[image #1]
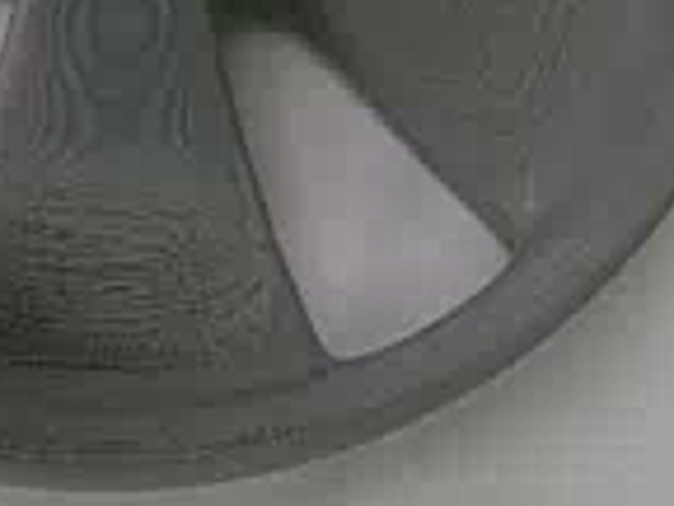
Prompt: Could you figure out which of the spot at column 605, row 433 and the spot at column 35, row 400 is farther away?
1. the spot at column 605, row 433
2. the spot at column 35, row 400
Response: 1.

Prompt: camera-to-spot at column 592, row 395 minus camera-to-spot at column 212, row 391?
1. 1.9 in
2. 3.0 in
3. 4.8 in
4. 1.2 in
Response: 1.

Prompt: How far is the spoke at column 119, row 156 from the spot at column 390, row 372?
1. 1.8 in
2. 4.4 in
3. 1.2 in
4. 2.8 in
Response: 4.

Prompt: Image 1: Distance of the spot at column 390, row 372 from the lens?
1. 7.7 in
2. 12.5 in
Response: 1.

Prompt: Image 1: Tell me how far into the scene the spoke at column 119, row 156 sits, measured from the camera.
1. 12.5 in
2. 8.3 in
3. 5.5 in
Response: 2.

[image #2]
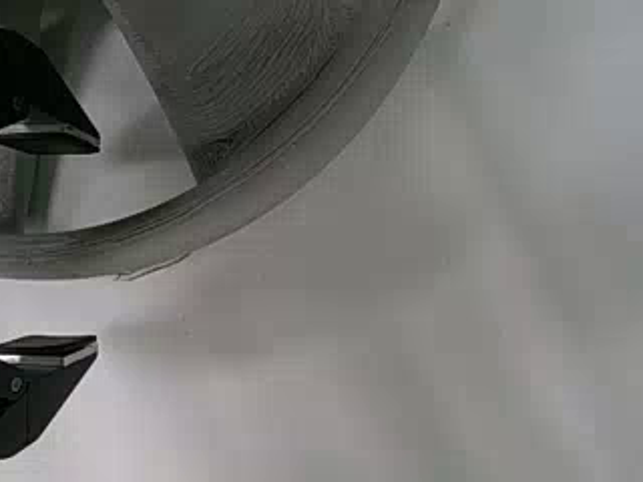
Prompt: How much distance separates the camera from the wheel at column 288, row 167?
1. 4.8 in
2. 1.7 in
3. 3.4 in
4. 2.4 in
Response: 1.

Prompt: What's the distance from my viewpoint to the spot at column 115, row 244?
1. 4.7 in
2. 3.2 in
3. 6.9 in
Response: 1.

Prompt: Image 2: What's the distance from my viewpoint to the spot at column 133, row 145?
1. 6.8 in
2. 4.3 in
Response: 1.

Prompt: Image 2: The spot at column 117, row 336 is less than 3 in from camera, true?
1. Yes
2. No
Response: 2.

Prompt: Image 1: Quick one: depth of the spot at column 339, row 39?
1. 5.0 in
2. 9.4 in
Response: 2.

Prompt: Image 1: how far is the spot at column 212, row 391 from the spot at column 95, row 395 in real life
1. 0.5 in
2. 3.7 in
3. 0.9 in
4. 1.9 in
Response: 3.

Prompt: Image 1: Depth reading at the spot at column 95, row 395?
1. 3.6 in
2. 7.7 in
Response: 2.

